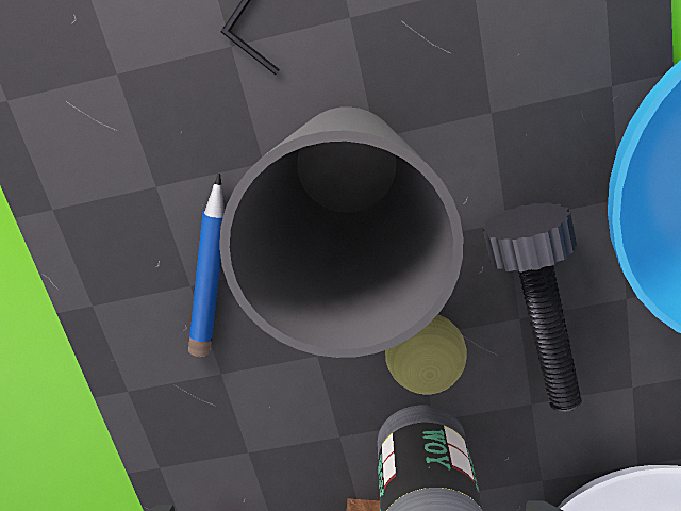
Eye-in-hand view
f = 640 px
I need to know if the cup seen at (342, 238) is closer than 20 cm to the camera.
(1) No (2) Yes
(1) No
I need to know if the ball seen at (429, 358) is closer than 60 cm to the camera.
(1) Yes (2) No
(1) Yes
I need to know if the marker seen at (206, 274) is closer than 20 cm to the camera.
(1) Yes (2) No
(2) No
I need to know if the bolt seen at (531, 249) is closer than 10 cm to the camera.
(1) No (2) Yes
(1) No
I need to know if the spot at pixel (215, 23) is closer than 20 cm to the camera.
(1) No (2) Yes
(1) No
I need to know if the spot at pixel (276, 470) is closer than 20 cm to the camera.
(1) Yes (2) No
(2) No
